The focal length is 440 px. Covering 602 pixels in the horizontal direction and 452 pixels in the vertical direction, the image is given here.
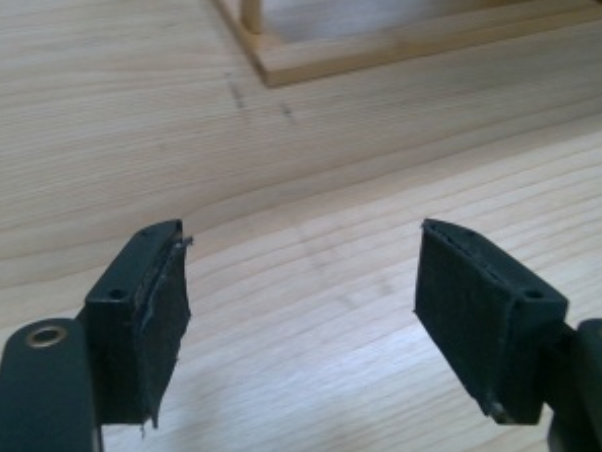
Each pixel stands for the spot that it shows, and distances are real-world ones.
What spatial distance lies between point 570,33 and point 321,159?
0.20 meters

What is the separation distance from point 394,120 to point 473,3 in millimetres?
131

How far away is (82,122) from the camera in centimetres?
20.3

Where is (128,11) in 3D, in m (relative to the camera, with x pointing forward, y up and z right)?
(0.263, 0.134, -0.107)

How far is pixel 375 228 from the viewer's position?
0.609ft

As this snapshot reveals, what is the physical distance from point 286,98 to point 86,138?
0.10m

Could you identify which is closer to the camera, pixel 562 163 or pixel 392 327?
pixel 392 327

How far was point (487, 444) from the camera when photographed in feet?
0.46

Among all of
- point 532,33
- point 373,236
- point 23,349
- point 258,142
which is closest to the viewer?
point 23,349

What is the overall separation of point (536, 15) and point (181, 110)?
228 millimetres

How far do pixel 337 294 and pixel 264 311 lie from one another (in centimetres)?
2.8

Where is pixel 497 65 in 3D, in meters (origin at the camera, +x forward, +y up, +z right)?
(0.265, 0.092, 0.112)

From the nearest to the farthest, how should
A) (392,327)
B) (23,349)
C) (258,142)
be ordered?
(23,349)
(392,327)
(258,142)

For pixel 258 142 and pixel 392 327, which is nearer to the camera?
pixel 392 327

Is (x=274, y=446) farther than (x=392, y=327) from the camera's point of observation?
No

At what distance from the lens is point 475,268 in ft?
0.28

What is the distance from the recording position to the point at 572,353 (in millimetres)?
70

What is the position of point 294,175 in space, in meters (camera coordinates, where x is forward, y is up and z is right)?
(0.198, 0.023, -0.003)

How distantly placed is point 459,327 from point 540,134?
180 millimetres

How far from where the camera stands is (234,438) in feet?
0.43

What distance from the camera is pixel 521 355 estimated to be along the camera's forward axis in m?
0.08

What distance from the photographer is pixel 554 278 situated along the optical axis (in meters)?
0.18

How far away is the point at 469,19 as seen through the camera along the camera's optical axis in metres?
0.27
